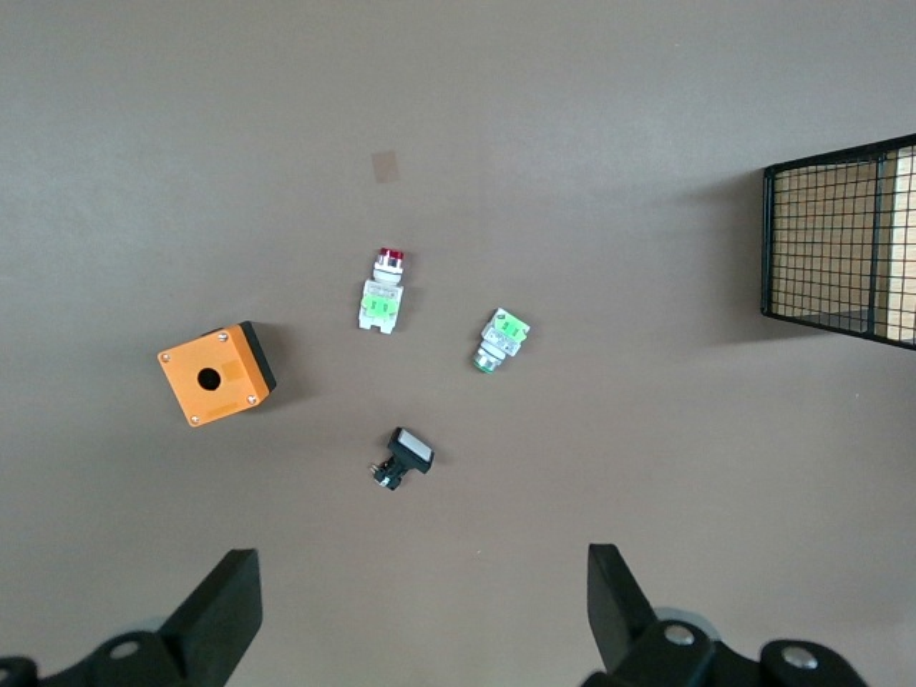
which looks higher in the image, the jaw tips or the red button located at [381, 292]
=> The red button located at [381, 292]
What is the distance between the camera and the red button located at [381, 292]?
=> 54.6 cm
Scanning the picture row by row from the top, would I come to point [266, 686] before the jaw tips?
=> No
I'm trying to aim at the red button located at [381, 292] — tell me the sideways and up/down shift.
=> Left by 7.0 cm, up by 8.4 cm
